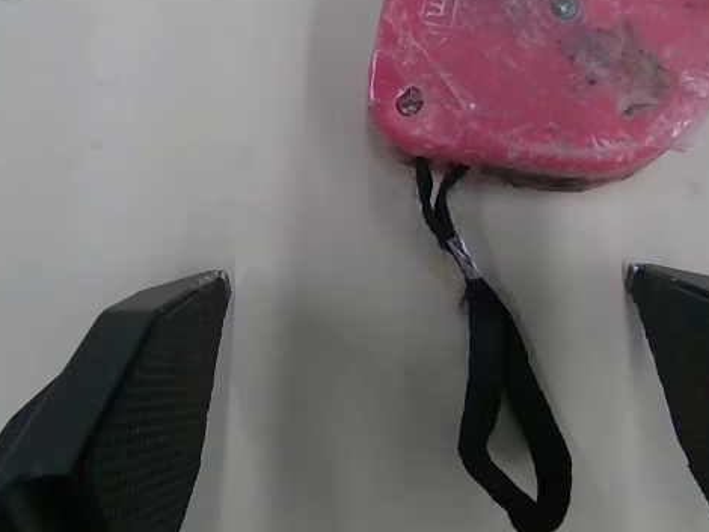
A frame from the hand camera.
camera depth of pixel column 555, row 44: 0.097 m
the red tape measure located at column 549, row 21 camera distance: 0.098 m
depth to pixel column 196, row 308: 0.086 m
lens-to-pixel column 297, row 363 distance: 0.107 m
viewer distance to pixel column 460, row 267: 0.107 m
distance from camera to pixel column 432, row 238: 0.108 m
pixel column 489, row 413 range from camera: 0.100 m
